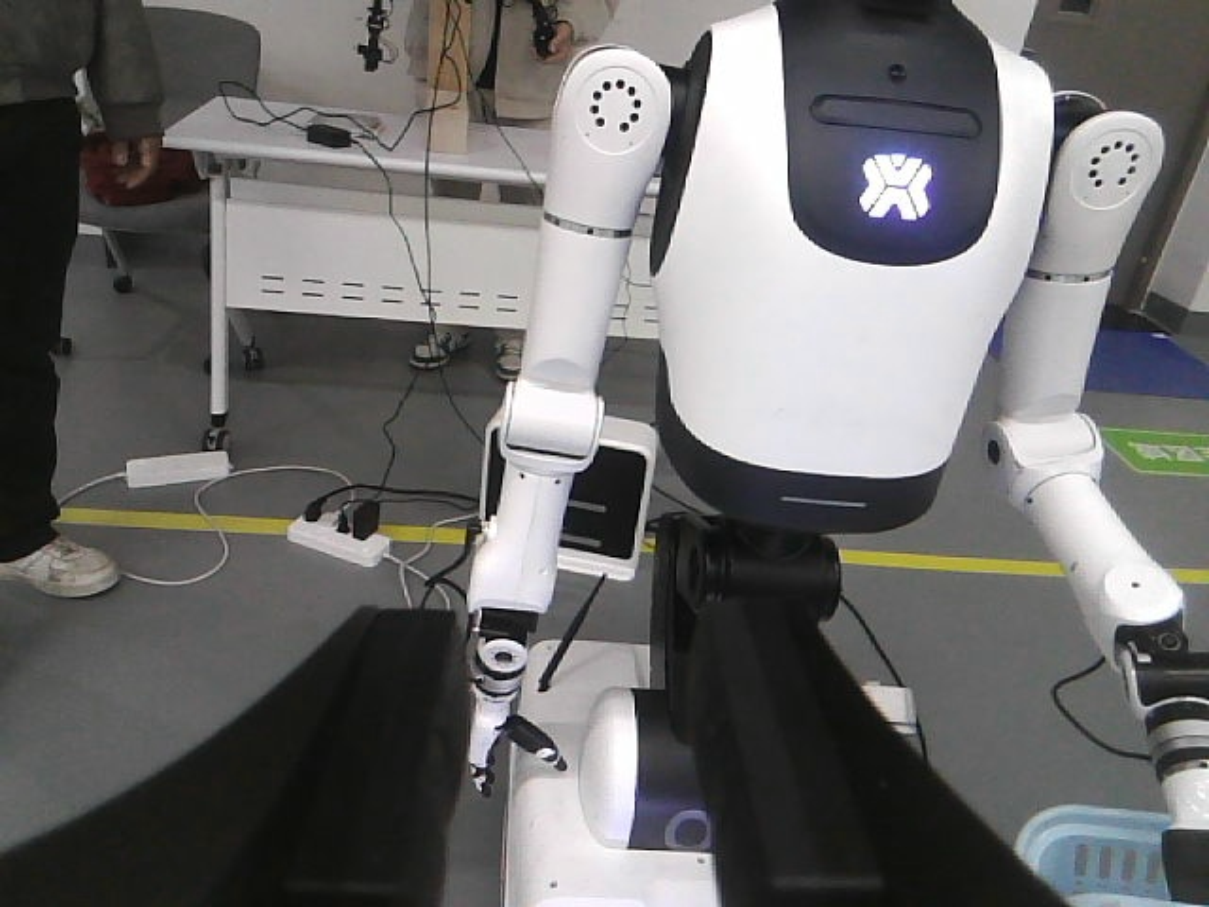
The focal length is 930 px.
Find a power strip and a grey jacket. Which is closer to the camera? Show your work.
Power strip: at (312, 533), depth ≈ 201.3 cm
Grey jacket: at (51, 38), depth ≈ 138.4 cm
Comparison: 138.4 < 201.3
Closer: grey jacket
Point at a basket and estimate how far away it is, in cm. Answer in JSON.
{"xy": [1098, 855], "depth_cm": 64.9}
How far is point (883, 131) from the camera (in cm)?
70.3
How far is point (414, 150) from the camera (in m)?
2.142
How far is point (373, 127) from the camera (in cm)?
223.9
